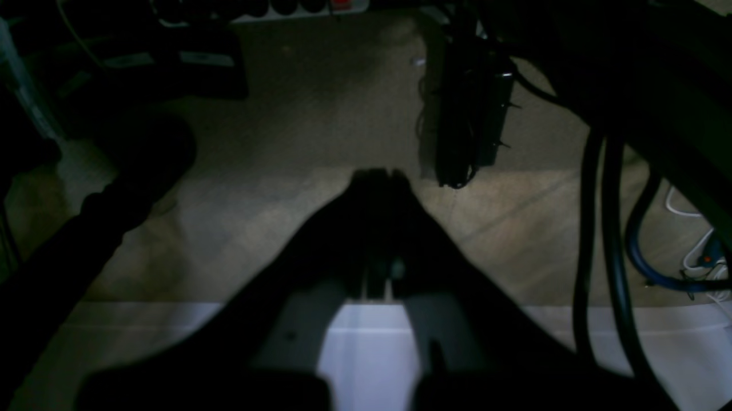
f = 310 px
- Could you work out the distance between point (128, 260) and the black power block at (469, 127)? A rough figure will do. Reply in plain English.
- That's roughly 1.12 m.
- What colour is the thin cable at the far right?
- White
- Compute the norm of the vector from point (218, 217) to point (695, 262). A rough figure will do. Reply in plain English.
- That's roughly 1.36 m.
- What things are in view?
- There are black cables, a thin white cable, a blue cable, a dark box-shaped object with wires, a black pole and dark gripper jaws.
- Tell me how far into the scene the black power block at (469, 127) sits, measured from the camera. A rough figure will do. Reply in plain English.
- About 0.56 m.
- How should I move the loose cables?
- Gently, without tugging them
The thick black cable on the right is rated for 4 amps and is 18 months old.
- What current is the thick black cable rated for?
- The thick black cable is rated for 4 amps.
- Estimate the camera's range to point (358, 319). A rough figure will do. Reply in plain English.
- 1.14 m from the camera.
